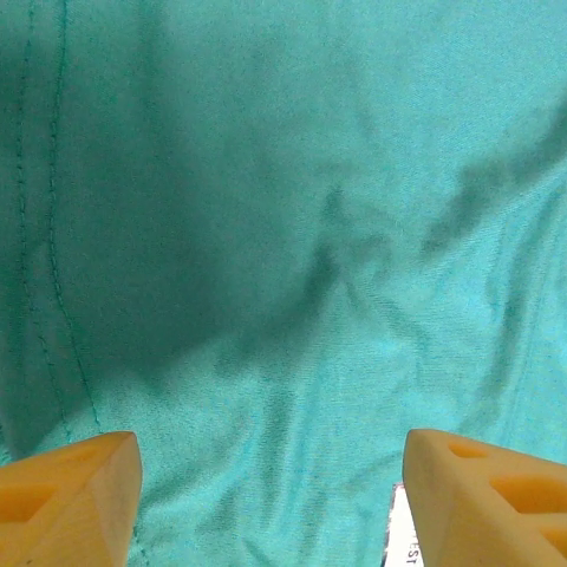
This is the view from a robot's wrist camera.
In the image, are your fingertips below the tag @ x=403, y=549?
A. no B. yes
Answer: A. no
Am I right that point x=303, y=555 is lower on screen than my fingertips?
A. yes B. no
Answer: A. yes
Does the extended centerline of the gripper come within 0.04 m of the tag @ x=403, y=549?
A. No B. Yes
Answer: A. No
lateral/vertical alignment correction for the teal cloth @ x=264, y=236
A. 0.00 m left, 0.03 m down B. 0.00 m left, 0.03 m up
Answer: B. 0.00 m left, 0.03 m up
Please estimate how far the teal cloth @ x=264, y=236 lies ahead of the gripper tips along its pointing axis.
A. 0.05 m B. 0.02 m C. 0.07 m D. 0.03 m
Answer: A. 0.05 m
